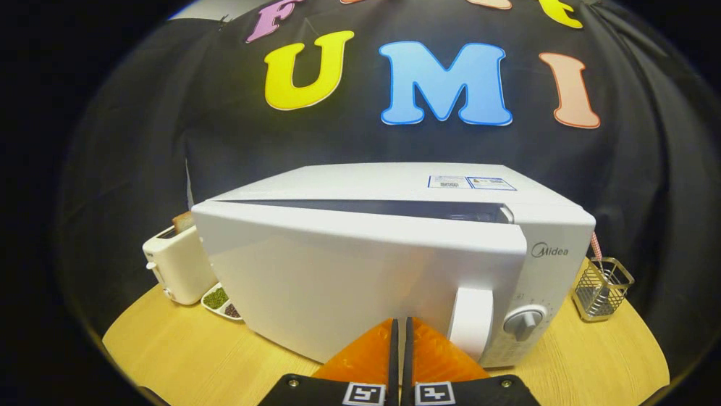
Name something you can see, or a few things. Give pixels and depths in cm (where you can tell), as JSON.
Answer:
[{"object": "small dish", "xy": [221, 301], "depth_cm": 38.5}, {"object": "microwave door", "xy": [342, 291], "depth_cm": 14.8}, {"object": "light wooden table", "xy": [588, 385]}, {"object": "round dial", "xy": [524, 321], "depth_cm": 13.4}, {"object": "pale toaster", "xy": [177, 265]}, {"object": "door handle", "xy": [470, 322], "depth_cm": 9.4}]

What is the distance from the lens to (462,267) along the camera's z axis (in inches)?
4.20

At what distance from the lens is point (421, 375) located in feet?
0.228

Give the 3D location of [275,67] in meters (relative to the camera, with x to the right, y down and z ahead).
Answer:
(-0.319, -0.536, 0.647)

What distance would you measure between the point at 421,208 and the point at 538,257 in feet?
0.296

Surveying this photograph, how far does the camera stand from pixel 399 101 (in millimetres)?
561

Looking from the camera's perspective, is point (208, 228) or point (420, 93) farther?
point (420, 93)

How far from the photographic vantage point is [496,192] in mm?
168

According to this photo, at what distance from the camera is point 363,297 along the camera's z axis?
14.2 cm

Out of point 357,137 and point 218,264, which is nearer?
point 218,264

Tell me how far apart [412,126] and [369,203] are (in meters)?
0.474

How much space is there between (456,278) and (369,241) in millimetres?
51

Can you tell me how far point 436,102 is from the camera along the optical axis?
529 millimetres

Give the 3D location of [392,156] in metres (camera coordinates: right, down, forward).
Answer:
(0.080, -0.141, 0.607)

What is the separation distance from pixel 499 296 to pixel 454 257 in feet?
0.136

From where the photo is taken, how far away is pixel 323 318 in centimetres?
17.4

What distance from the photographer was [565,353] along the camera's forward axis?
16.2 cm

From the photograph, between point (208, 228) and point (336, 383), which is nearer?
point (336, 383)
